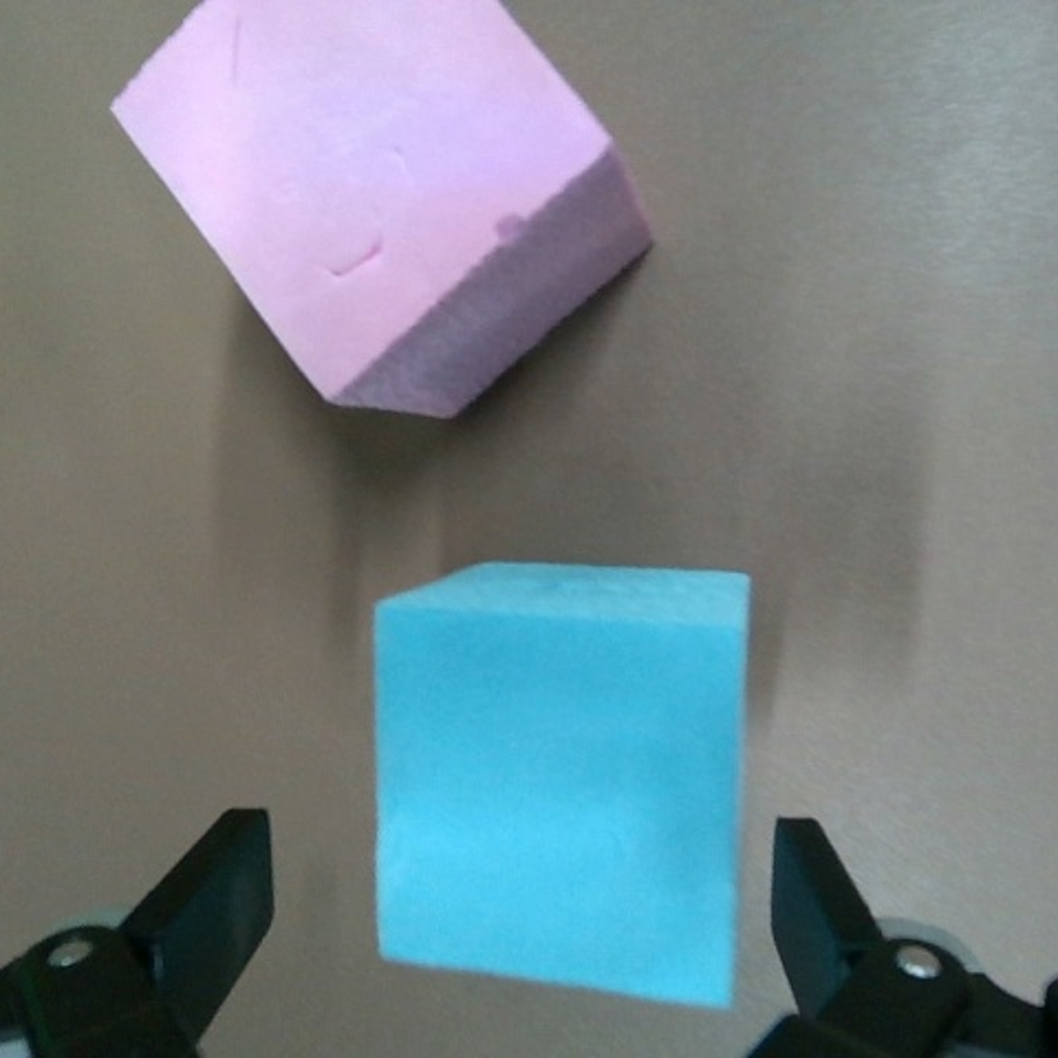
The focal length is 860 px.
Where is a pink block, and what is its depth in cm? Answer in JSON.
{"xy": [406, 188], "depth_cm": 12.4}
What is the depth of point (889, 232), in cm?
17.0
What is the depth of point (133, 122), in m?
0.132
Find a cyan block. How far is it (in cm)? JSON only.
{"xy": [558, 704], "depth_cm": 13.1}
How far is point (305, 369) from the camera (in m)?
0.130
